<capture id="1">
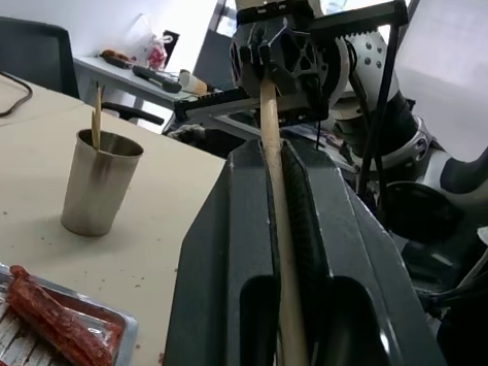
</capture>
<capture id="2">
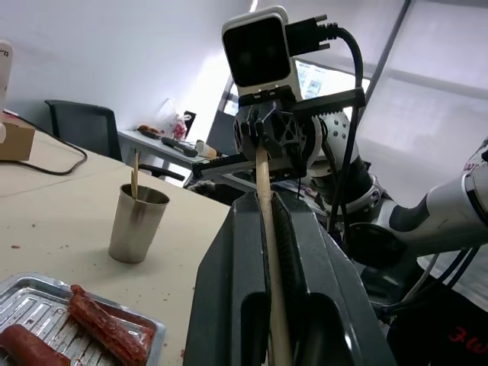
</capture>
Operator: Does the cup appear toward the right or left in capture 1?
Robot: Left.
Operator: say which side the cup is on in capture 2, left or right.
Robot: Left.
